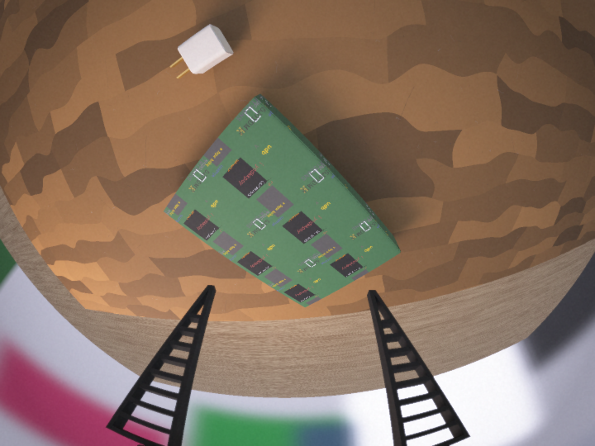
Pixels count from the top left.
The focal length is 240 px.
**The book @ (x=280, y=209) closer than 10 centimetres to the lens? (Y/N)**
N

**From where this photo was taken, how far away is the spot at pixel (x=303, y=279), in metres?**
0.275 metres

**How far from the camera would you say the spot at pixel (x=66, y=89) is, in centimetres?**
15.0 centimetres

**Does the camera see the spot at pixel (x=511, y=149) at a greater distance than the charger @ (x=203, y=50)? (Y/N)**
Y

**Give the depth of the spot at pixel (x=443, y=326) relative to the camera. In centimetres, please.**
197.5 centimetres

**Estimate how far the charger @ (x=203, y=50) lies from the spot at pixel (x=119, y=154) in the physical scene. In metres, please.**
0.158 metres

